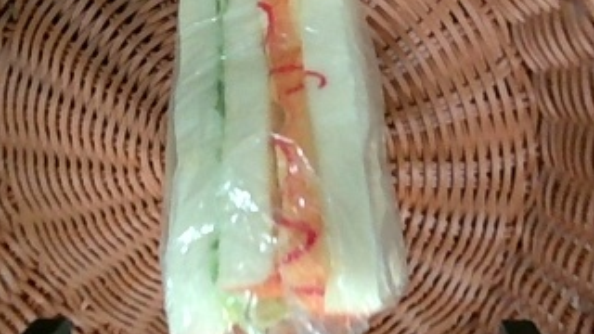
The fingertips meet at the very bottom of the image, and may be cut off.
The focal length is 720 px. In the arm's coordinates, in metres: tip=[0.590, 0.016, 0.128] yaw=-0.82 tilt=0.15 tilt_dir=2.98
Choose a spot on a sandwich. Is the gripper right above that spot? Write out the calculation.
Sandwich: at (275, 136)
Where the gripper would land: (291, 329)
Gap right in the image ≈ -0.007 m
Gap up in the image ≈ 0.039 m
Image right, in the arm's axes = (cos(yaw), sin(yaw)) = (cos(-0.82), sin(-0.82)) = (0.682, -0.731)
Image up, in the arm's axes = (-sin(yaw), cos(yaw)) = (0.731, 0.682)
Move = gap right * image right + gap up * image up = -0.007 * (0.682, -0.731) + 0.039 * (0.731, 0.682) = (0.024, 0.032) m
Target = tip + move = (0.590, 0.016) + (0.024, 0.032) = (0.614, 0.048) m
Distance to move = sqrt(0.024^2 + 0.032^2) = 0.040 m
Lined up (within 0.02 m)? 0.040 >= 0.02, so no
